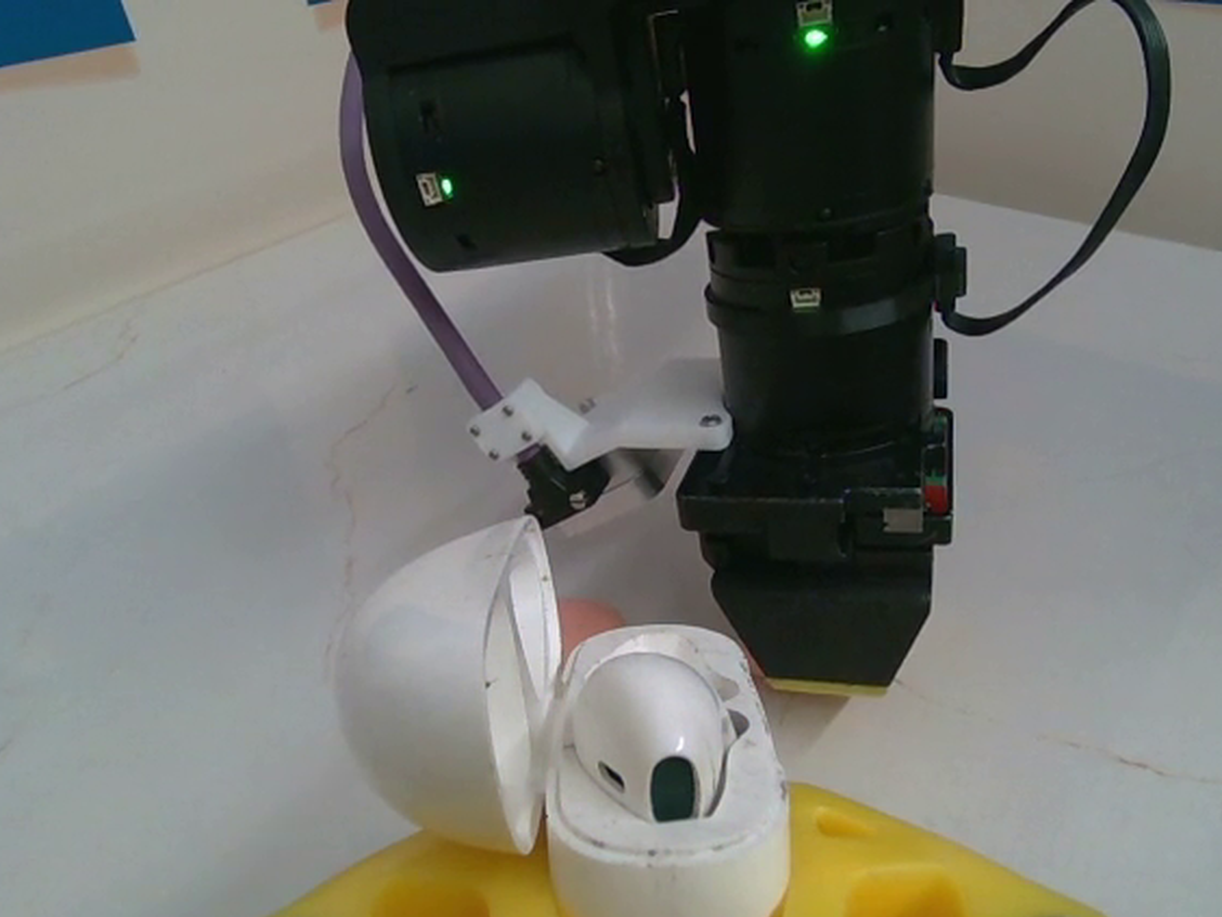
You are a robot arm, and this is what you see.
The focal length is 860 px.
From where this photo was taken, how far away is the hinged lid? (in centimetres) Use a full sentence.
The range from the camera to the hinged lid is 6.3 centimetres.
Would you mind estimating how wide the hinged lid is? (in centimetres) Use a full sentence.
A gripper closing on the hinged lid needs an opening of about 1.9 centimetres.
Let me check the distance from the hinged lid at column 447, row 683 to the white charging case at column 683, row 913. (in centimetres) Use a full sentence.
The segment joining the hinged lid and the white charging case has a length of 2.4 centimetres.
